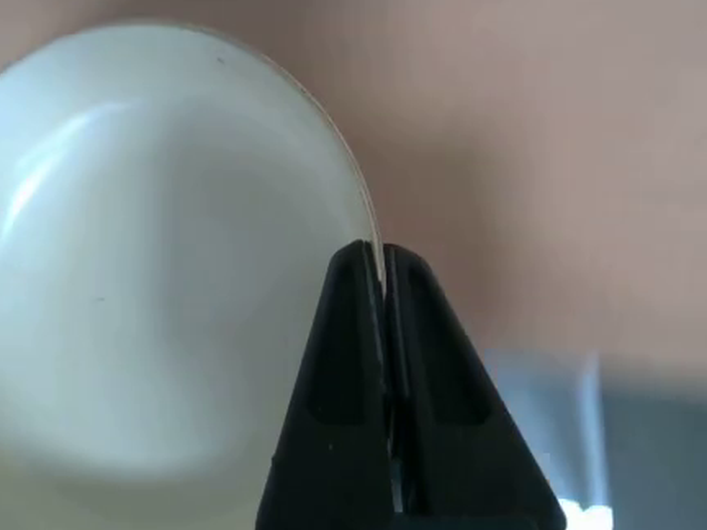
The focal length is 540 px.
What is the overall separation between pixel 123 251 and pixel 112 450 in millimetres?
65

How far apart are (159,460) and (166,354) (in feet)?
0.111

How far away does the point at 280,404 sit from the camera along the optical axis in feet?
0.546

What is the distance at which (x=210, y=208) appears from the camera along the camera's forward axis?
17.2 centimetres

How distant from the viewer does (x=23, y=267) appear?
0.175 meters

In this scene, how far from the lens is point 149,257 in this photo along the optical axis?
17.5cm

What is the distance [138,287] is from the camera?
0.175 m

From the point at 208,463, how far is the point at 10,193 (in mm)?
110

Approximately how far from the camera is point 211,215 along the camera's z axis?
0.172 m

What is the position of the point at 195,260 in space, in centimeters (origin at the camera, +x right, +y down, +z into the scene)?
(-5.2, -0.1, 17.4)

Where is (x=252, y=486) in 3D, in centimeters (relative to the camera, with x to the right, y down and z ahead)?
(-3.1, 6.8, 16.1)

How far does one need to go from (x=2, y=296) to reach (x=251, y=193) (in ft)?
0.297

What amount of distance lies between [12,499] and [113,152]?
111 millimetres

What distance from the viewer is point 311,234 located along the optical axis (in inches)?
6.45

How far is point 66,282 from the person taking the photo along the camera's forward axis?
17.5cm

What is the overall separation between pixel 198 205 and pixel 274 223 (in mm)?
26

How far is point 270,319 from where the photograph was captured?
0.169 metres

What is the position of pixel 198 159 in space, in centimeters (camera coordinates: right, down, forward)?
(-5.0, -3.4, 16.9)
